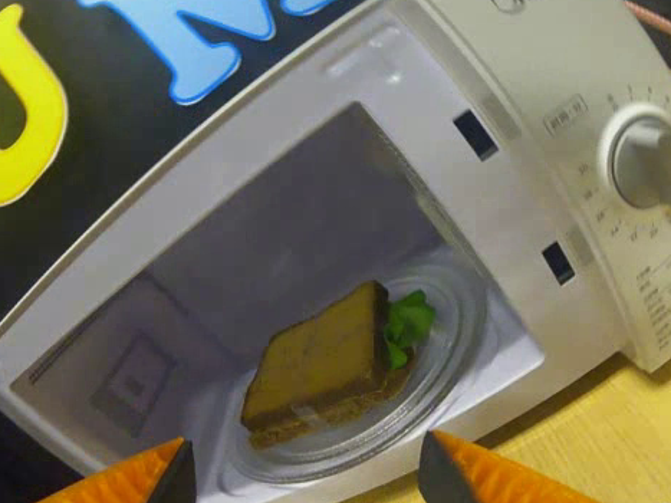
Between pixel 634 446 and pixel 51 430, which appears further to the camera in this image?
pixel 51 430

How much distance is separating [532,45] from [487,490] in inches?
6.12

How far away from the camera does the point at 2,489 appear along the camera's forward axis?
0.598 ft

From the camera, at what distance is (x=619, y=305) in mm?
182

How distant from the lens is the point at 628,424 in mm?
192

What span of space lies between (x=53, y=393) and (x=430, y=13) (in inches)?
12.18

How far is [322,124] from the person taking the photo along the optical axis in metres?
0.181

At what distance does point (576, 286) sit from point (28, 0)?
0.818 m

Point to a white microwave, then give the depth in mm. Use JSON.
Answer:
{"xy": [563, 84], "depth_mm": 141}

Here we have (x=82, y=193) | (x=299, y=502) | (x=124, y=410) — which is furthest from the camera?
(x=82, y=193)

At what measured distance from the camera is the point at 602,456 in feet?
0.611

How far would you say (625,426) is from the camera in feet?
0.630

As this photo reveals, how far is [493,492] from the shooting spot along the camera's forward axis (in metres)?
0.098

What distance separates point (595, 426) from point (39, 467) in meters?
0.319

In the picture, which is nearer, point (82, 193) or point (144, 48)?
point (144, 48)

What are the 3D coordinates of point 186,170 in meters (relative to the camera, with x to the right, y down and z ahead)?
(-0.062, -0.039, 0.187)

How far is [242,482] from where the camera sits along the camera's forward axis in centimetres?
28.2

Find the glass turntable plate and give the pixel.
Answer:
[436, 378]

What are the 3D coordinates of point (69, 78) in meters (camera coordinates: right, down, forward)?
(-0.376, -0.290, 0.557)
